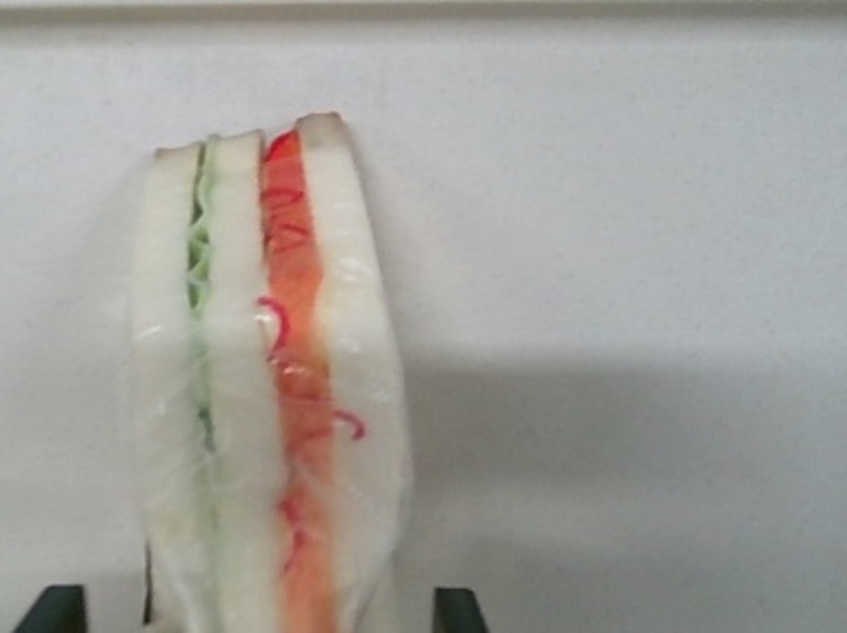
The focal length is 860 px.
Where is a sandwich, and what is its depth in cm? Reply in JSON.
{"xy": [265, 465], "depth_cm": 15.1}
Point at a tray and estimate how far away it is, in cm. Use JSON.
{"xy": [679, 247], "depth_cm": 21.3}
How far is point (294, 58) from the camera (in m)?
0.206
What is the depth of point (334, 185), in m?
0.179
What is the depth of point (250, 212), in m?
0.175
